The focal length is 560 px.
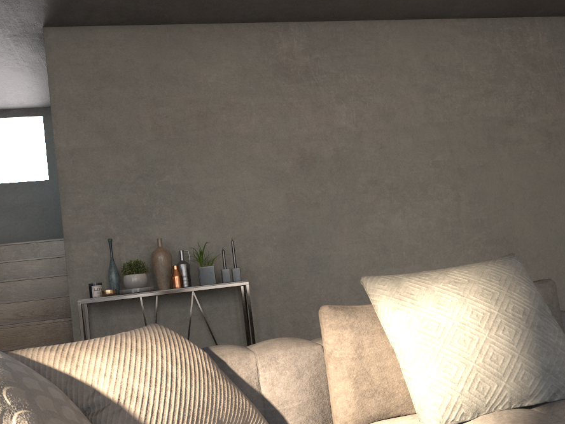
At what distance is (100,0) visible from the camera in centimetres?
381

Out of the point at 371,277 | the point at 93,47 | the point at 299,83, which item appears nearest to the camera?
the point at 371,277

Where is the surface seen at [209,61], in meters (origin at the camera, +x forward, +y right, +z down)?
(4.26, -0.55, -1.11)

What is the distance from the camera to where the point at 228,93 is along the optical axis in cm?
426

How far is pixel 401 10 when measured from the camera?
448 cm

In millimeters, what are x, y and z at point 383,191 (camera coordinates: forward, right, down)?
(4393, 783, -153)

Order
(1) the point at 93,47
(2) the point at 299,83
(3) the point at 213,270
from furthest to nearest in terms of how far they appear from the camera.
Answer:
(2) the point at 299,83, (1) the point at 93,47, (3) the point at 213,270

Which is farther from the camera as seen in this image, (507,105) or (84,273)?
(507,105)

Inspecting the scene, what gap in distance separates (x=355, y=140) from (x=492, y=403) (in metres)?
3.18

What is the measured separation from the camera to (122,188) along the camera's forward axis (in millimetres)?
3995

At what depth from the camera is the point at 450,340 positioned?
1.47 meters

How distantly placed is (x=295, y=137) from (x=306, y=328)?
4.72 ft

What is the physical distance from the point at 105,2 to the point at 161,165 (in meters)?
1.12

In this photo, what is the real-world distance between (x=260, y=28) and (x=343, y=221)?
5.21 ft

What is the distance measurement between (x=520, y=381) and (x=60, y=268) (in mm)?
4271

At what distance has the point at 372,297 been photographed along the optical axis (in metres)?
1.64

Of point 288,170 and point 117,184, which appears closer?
point 117,184

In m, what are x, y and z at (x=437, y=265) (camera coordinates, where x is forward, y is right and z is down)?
(4.39, 1.21, 0.42)

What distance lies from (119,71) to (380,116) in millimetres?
1992

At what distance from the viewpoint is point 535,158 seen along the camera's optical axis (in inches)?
185

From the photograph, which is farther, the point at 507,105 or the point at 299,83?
the point at 507,105

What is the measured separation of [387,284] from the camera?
5.36 feet

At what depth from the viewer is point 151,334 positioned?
1.50 metres
